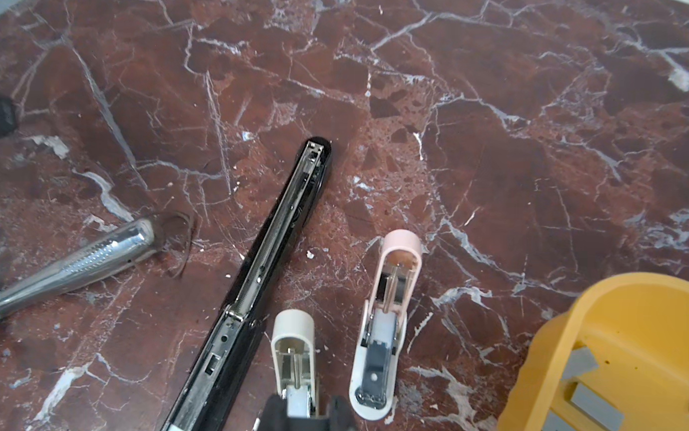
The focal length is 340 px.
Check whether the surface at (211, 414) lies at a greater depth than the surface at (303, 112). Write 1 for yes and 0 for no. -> 0
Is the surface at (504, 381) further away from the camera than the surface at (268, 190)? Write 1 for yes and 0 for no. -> 0
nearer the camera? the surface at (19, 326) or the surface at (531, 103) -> surface at (19, 326)
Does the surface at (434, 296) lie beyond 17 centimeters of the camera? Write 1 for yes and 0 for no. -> 1
